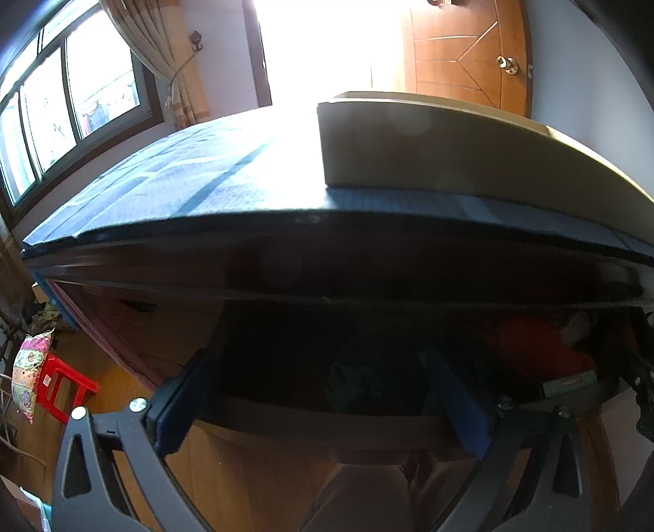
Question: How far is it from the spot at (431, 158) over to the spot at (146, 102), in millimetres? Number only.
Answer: 1419

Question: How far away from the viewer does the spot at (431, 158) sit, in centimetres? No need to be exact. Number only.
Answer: 7

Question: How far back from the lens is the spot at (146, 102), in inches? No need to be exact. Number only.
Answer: 31

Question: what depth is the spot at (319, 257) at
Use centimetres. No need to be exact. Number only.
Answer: 7

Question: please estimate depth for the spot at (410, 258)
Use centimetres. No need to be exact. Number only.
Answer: 7

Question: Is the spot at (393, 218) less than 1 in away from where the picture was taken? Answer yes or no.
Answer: no

